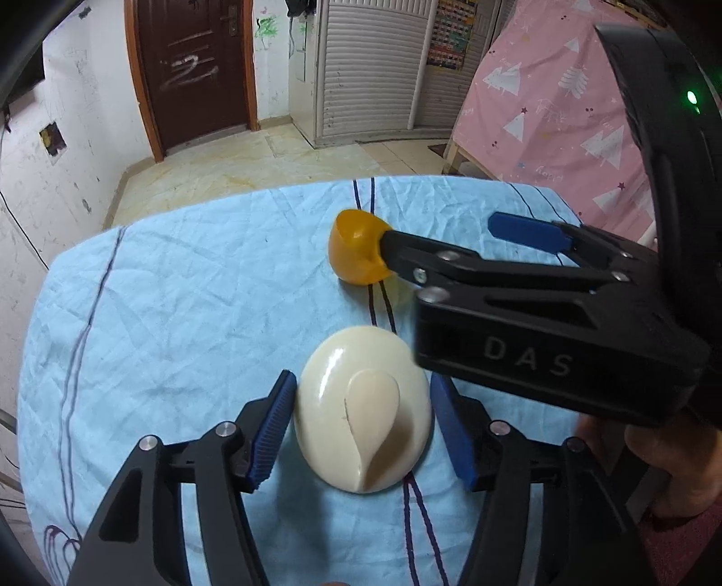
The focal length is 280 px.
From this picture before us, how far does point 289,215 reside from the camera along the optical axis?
0.596ft

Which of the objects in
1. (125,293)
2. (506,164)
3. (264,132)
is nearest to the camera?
(125,293)

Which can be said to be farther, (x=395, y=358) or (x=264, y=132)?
(x=264, y=132)

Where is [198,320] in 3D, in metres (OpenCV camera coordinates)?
(-0.091, 0.007, 0.135)

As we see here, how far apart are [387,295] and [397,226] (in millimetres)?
58

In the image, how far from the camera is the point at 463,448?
76 millimetres

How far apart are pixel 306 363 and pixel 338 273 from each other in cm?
4.9

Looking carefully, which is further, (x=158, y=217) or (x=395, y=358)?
(x=158, y=217)

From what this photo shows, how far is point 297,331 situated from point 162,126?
2.373 m

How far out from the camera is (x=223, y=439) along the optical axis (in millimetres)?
69

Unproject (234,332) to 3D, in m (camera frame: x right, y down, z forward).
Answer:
(-0.067, 0.013, 0.134)

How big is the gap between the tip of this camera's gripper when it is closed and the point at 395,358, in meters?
0.021

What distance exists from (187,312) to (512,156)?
1486 mm

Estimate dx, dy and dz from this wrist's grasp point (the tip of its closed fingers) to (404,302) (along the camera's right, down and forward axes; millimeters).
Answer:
(24, -38, 24)

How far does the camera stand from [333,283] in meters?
0.156

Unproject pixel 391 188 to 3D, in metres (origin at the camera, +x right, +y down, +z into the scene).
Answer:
(0.023, -0.095, 0.206)

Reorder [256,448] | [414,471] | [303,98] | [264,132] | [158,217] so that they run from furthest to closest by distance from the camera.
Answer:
[264,132], [303,98], [158,217], [414,471], [256,448]

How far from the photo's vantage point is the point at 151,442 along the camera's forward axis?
6.1 centimetres

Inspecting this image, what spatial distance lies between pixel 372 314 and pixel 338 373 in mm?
45

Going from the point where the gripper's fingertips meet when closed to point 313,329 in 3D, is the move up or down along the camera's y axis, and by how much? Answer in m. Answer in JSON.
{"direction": "up", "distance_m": 0.024}

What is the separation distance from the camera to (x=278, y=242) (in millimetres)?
168

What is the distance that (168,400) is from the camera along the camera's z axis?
110mm

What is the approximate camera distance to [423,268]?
3.71 inches

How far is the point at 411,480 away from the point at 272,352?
3.57 inches

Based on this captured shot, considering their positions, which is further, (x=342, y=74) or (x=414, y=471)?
(x=342, y=74)

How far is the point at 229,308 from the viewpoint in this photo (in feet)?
0.463

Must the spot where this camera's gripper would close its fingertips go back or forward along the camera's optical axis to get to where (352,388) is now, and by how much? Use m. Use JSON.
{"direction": "back", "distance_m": 0.030}
